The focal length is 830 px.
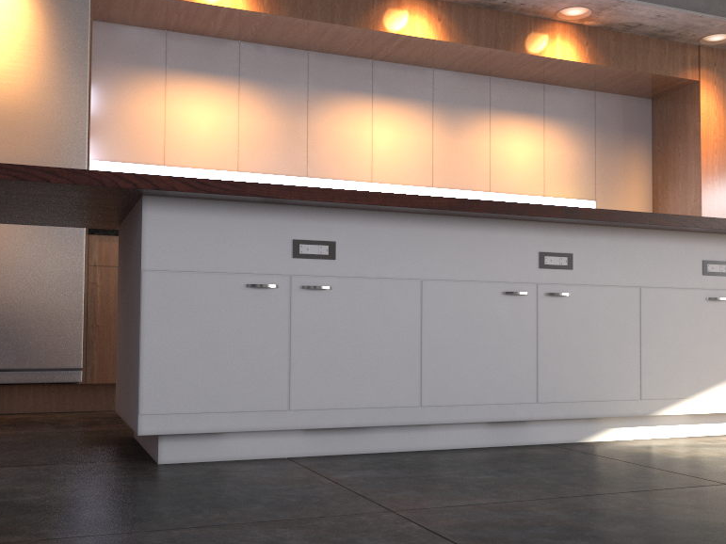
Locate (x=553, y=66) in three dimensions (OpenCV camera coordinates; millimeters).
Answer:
(1405, -1520, 6186)

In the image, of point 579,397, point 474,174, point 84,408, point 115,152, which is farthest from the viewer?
point 474,174

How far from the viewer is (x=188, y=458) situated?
2879 millimetres

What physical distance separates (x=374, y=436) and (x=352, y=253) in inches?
27.3

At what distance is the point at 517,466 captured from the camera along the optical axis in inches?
111

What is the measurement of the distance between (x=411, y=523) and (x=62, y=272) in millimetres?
3297

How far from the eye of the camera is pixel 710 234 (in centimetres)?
370

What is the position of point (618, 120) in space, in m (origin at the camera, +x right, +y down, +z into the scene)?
(2.10, -1.25, 6.85)

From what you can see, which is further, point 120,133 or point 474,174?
point 474,174

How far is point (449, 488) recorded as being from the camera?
2.40 m

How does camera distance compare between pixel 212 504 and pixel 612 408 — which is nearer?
pixel 212 504

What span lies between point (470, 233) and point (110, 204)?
4.44ft

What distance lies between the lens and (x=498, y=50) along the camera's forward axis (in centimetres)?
586

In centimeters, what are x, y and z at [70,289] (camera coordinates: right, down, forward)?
(-163, 10, 468)

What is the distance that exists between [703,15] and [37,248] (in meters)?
4.68

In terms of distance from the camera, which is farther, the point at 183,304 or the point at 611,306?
the point at 611,306

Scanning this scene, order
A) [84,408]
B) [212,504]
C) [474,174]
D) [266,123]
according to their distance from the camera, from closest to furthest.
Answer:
[212,504] → [84,408] → [266,123] → [474,174]

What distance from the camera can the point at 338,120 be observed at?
5.96 metres

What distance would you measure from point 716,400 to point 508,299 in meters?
1.15

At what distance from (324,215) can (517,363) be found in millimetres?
983

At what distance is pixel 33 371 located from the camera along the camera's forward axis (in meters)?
4.59

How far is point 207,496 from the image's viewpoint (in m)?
2.28

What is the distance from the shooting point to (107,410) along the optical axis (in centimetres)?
480
